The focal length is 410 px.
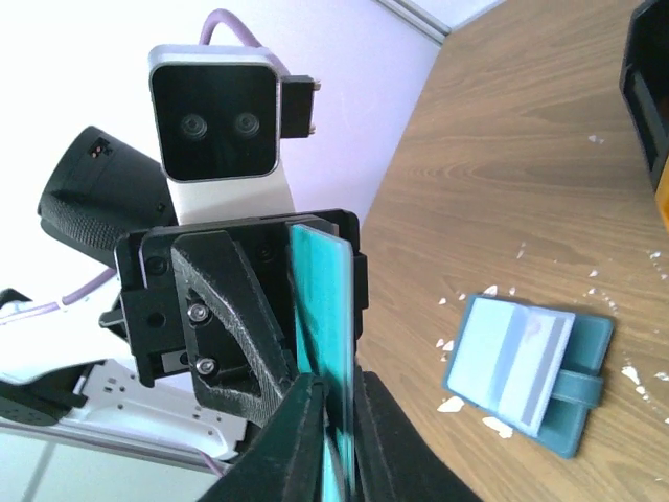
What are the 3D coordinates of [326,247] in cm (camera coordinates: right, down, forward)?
(-0.2, -0.1, 8.4)

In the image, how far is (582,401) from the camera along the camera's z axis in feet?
0.918

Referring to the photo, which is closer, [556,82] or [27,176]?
[556,82]

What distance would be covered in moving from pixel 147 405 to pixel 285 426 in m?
0.471

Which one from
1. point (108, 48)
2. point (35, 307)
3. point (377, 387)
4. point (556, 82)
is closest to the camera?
point (377, 387)

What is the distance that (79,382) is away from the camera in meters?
0.432

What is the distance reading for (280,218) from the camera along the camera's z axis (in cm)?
16.9

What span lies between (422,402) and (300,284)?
1.274ft

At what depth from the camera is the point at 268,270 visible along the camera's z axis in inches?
6.31

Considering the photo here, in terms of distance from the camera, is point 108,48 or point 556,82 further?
point 108,48

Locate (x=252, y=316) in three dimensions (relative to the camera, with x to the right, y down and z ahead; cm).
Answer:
(-2.3, 1.8, 11.4)

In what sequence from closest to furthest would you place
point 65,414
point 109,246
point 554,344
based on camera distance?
1. point 109,246
2. point 554,344
3. point 65,414

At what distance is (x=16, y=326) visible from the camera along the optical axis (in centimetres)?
34.5

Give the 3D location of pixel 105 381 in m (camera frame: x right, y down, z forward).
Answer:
(-0.255, 0.142, 0.447)

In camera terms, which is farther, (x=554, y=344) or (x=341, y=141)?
(x=341, y=141)

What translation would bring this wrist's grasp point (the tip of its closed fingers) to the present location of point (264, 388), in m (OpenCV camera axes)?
(-0.019, 0.002, 0.010)

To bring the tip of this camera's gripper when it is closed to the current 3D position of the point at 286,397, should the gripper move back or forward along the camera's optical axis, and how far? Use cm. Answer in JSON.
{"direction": "back", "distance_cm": 1.8}

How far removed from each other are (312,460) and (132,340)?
118 millimetres

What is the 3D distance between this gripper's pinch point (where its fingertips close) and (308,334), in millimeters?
19

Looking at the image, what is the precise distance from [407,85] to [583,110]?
0.490m

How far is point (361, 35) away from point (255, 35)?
0.204 metres

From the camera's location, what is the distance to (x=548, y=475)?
0.978 feet

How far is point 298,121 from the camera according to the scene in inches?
6.23

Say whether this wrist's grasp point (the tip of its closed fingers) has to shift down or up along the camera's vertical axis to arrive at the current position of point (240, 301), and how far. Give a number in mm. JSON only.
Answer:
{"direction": "up", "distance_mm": 19}

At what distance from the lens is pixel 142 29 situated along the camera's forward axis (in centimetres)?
68.7

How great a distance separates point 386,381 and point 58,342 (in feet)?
1.209

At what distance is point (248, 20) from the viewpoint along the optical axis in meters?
0.735
